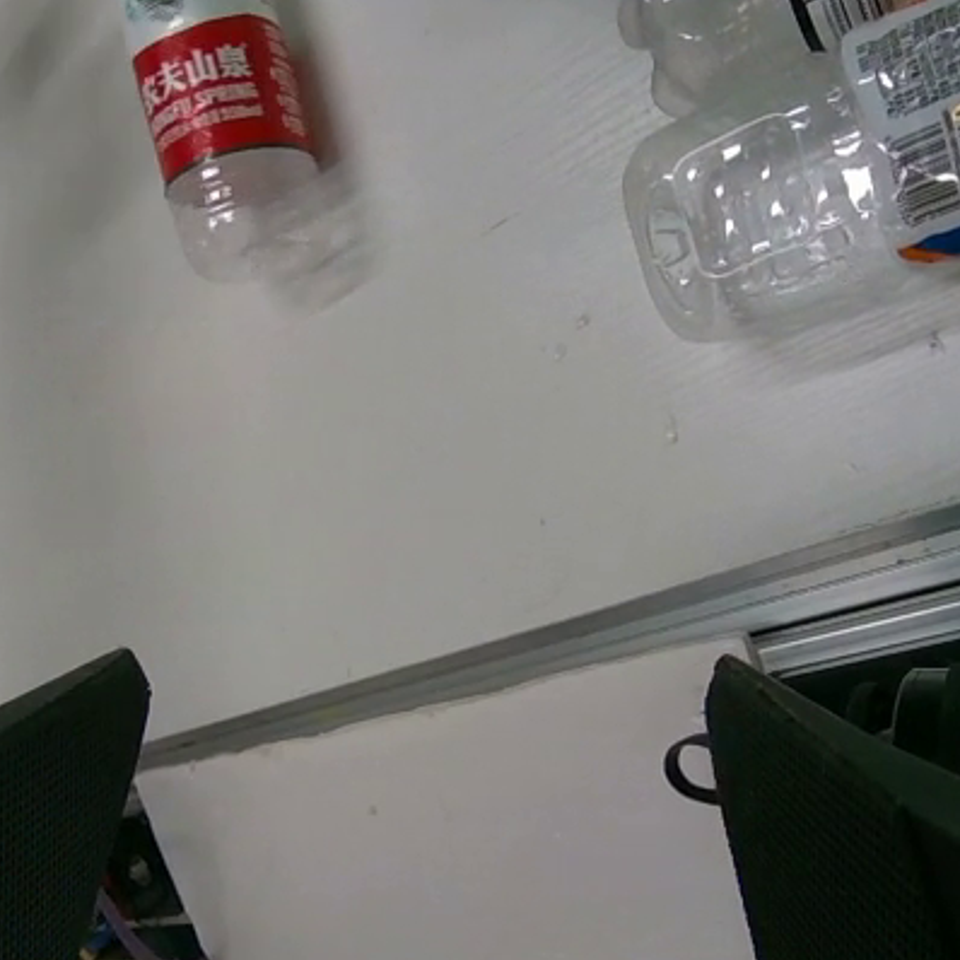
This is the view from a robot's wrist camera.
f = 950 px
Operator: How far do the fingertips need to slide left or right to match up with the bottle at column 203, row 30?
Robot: 9.6 cm left.
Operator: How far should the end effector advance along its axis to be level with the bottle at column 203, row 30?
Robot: 30.4 cm.
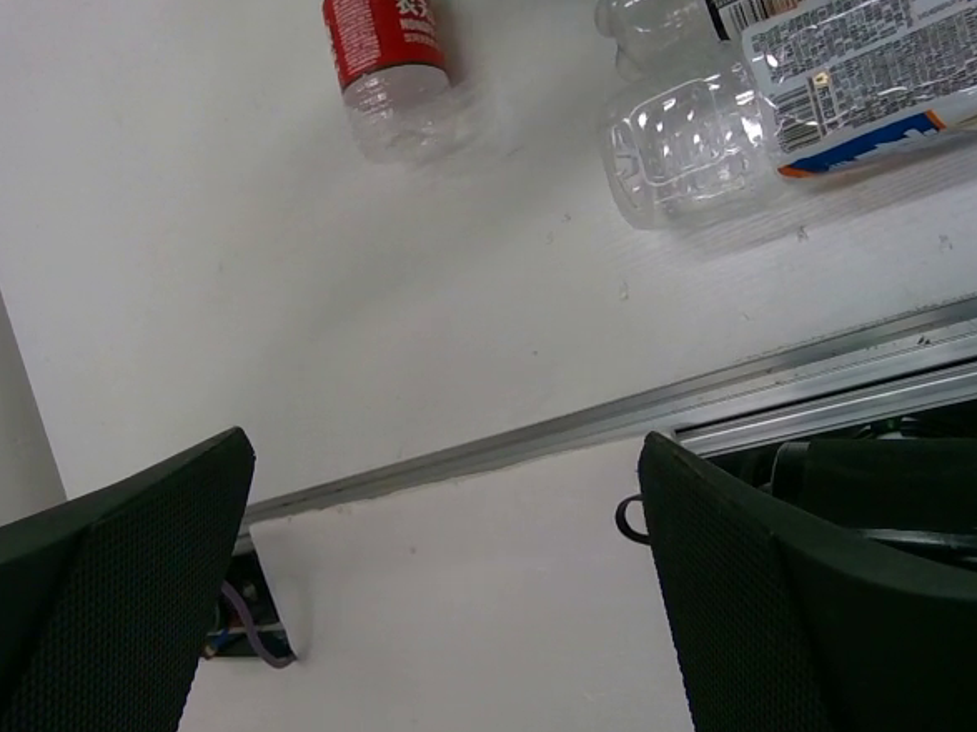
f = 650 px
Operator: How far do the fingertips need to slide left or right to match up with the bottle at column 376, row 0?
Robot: 4.5 cm left.
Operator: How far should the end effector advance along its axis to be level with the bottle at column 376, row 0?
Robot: 28.1 cm.
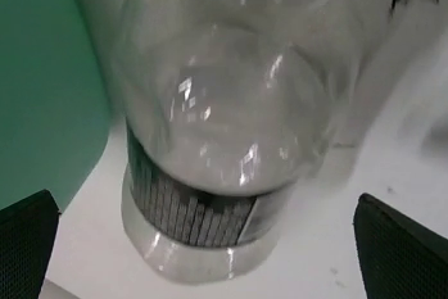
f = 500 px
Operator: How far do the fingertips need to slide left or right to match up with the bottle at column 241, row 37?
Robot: 0.9 cm right.
